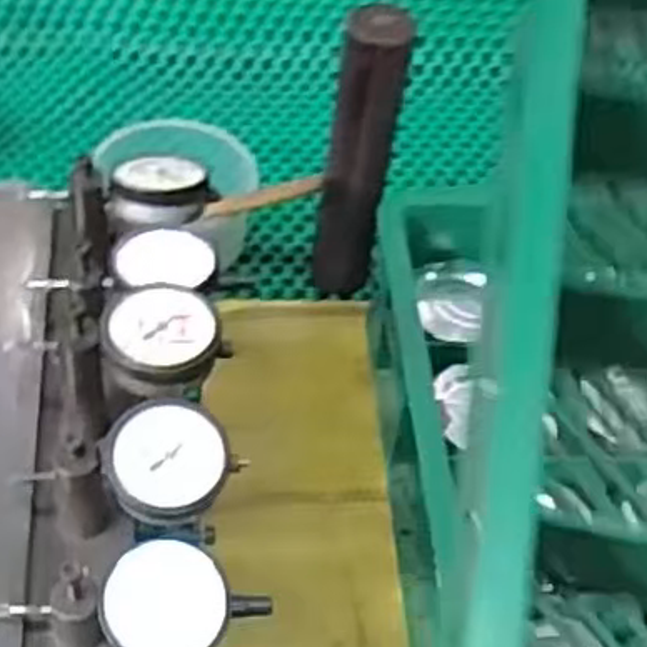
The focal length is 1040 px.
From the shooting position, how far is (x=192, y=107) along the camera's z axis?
1.057 meters

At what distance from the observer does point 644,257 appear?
0.497 meters

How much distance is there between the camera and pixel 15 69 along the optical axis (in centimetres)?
103.8

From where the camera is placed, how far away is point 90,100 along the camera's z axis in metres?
1.030

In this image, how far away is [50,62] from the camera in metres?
1.044

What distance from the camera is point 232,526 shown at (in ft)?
2.265

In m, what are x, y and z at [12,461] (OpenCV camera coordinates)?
(-0.155, 0.068, 0.504)

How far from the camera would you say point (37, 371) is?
1.795 ft

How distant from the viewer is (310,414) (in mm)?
760

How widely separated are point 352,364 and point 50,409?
0.302 metres

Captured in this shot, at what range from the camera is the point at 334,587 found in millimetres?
652

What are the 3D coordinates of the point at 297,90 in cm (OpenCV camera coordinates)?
(-2.9, -22.2, 107.0)

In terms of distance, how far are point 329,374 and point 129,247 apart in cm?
27.0

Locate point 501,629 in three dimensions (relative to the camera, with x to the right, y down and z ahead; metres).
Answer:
(0.052, 0.089, 0.301)
